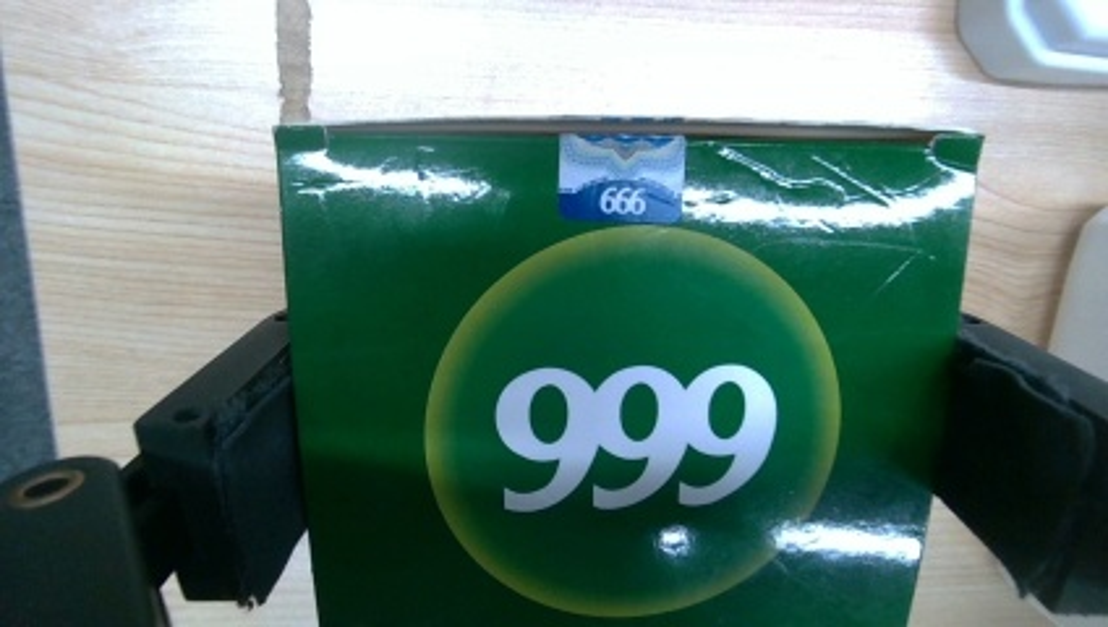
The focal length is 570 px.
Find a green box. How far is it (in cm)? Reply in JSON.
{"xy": [709, 440], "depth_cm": 7.5}
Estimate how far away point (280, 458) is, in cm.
7.2
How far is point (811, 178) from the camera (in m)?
0.068
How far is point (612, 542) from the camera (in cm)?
7.6
